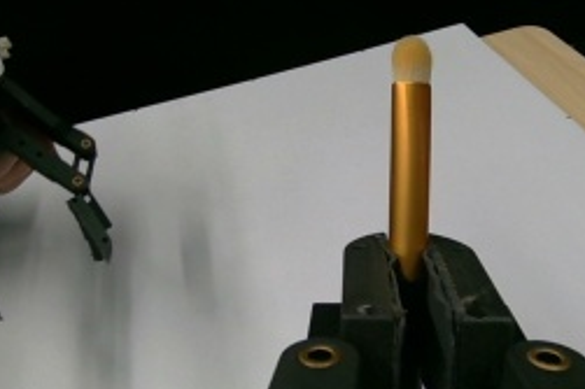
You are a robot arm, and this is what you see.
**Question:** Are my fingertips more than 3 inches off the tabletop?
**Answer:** Yes.

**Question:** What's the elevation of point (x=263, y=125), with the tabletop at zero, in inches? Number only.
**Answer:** 0.0

